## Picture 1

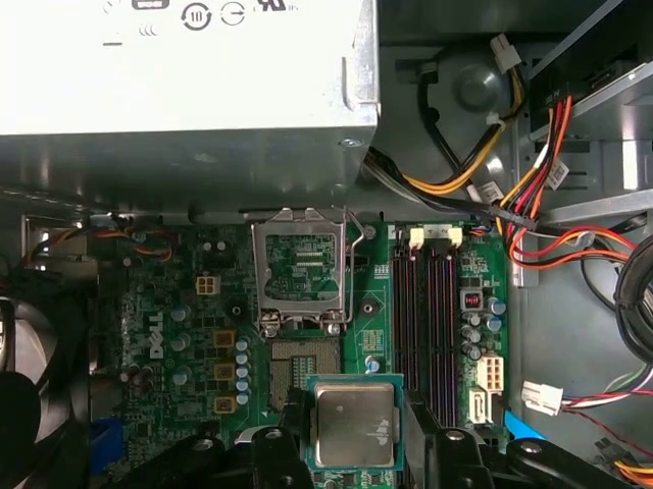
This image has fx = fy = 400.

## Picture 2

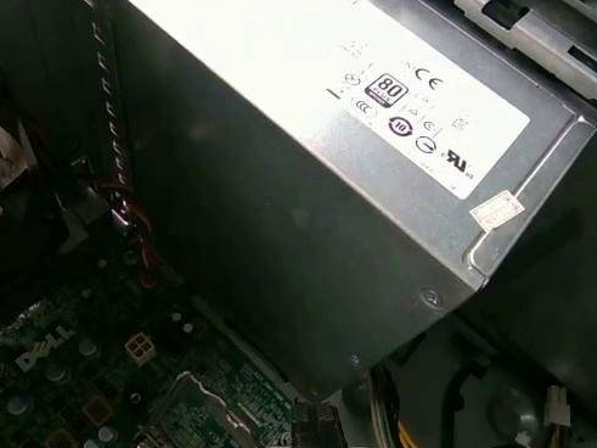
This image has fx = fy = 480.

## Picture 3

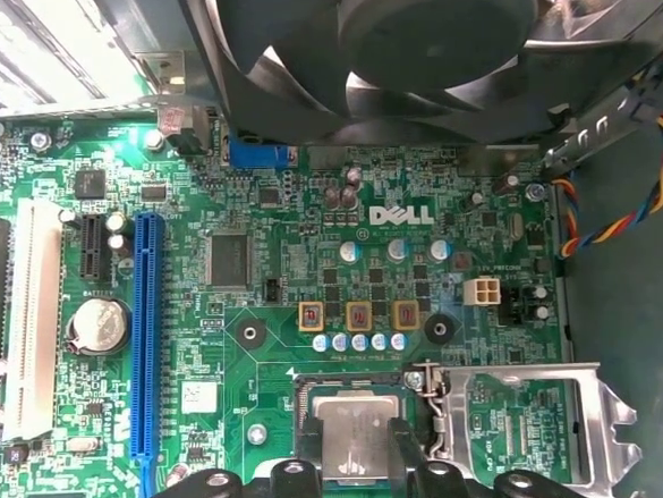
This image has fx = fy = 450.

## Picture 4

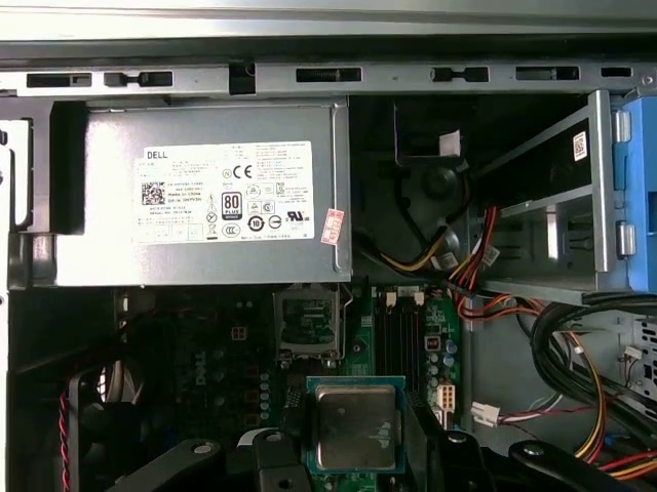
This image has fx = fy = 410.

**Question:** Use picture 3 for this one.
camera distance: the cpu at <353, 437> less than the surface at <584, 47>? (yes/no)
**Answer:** No

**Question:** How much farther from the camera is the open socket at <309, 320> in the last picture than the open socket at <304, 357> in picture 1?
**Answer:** 0.08 meters

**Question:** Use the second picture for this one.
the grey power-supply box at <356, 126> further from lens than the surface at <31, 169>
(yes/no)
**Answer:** No

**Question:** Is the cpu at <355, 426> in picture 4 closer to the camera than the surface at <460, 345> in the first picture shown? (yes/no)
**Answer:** Yes

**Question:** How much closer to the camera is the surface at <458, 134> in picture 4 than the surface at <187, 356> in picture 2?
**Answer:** 0.05 meters

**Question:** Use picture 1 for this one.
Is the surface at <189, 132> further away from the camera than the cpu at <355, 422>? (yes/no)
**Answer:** No

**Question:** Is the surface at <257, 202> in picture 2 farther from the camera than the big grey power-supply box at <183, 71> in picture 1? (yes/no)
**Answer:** Yes

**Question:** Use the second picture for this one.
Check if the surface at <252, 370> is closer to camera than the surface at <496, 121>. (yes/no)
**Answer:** No

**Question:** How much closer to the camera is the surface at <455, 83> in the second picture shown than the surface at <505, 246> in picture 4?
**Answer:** 0.18 meters

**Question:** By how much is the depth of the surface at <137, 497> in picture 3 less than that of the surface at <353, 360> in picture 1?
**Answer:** 0.07 meters

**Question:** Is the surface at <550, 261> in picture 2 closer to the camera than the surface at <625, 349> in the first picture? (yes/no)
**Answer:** Yes

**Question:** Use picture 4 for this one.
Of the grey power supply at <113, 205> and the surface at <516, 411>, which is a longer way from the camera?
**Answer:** The surface at <516, 411>

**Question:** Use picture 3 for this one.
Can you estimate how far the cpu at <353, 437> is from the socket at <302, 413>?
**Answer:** Approximately 0.02 meters

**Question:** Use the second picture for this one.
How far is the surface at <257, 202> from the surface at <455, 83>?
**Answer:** Approximately 0.07 meters

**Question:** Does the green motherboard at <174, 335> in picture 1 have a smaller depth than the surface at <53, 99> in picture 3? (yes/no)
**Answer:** No

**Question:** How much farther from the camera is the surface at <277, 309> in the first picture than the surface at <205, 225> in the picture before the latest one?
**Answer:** 0.05 meters

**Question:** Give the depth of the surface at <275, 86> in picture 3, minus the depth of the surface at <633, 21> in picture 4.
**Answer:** -0.05 meters

